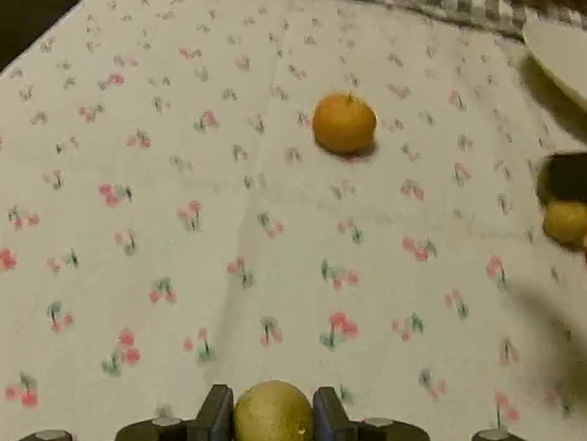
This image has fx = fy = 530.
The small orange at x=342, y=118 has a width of 3.5cm.
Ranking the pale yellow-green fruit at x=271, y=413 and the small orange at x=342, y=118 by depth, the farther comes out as the small orange.
